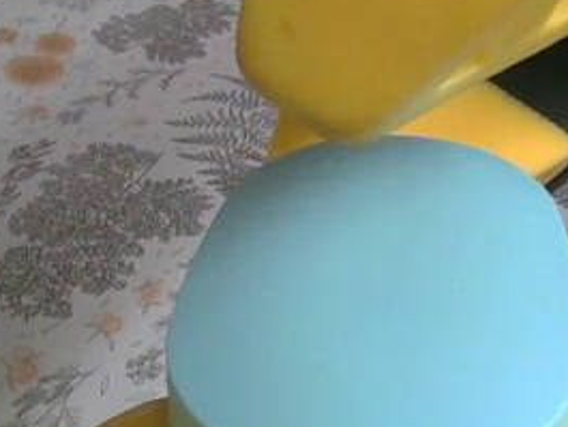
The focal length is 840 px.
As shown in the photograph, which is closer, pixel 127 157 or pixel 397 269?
pixel 397 269

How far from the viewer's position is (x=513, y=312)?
0.074 metres

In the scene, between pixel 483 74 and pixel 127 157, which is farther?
pixel 127 157

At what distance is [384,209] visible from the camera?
0.275 feet

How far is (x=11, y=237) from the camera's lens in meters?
0.479

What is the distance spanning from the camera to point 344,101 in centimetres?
7.2

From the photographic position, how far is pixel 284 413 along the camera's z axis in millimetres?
68

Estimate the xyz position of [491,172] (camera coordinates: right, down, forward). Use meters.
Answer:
(0.022, -0.004, 0.088)

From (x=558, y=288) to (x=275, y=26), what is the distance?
3.5 cm

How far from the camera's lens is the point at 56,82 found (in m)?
0.602

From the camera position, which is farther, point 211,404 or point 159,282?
point 159,282

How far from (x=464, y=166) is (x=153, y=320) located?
0.370 m

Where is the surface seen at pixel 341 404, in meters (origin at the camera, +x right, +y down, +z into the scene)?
(0.005, 0.015, 0.068)

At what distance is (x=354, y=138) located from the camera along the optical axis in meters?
0.075

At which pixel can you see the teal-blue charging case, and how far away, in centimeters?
[380,357], 7.1 centimeters

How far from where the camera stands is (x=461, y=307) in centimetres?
7.4

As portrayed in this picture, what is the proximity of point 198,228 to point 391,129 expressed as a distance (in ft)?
1.413

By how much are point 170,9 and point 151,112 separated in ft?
0.516
